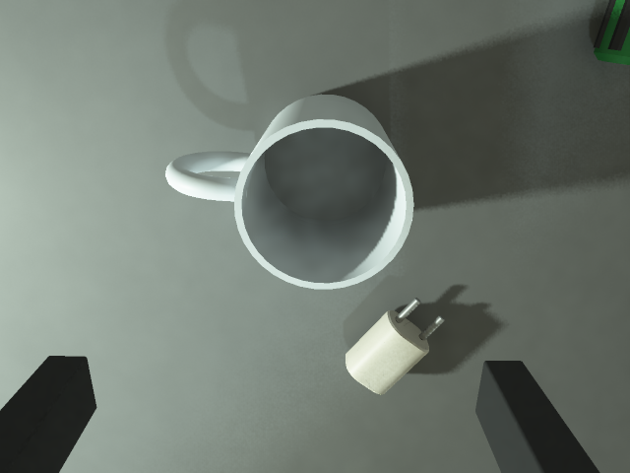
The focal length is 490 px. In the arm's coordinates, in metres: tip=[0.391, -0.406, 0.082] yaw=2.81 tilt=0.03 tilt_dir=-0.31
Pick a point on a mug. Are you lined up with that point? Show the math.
Mug: pixel (312, 193)
Spot straight below the gripper: (312, 170)
Offset right in the image ≈ 0.000 m
Offset up in the image ≈ -0.014 m
Image right, in the arm's axes = (cos(yaw), sin(yaw)) = (cos(2.81), sin(2.81)) = (-0.946, 0.326)
Image up, in the arm's axes = (-sin(yaw), cos(yaw)) = (-0.326, -0.946)
Move = offset right × image right + offset up × image up = 0.000 × (-0.946, 0.326) + (-0.014) × (-0.326, -0.946) = (0.005, 0.013) m
New position = tip + move = (0.391, -0.406) + (0.005, 0.013) = (0.396, -0.393) m
Distance to move = √(0.005² + 0.013²) = 0.014 m
Lined up (within 0.02 m)? 0.014 < 0.02, so yes
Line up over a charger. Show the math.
Charger: pixel (389, 350)
Spot straight below the gripper: (312, 170)
Offset right in the image ≈ 0.047 m
Offset up in the image ≈ -0.099 m
Image right, in the arm's axes = (cos(yaw), sin(yaw)) = (cos(2.81), sin(2.81)) = (-0.946, 0.326)
Image up, in the arm's axes = (-sin(yaw), cos(yaw)) = (-0.326, -0.946)
Move = offset right × image right + offset up × image up = 0.047 × (-0.946, 0.326) + (-0.099) × (-0.326, -0.946) = (-0.012, 0.109) m
New position = tip + move = (0.391, -0.406) + (-0.012, 0.109) = (0.379, -0.297) m
Distance to move = √((-0.012)² + 0.109²) = 0.110 m
Already lined up (within 0.02 m)? 0.110 ≥ 0.02, so no
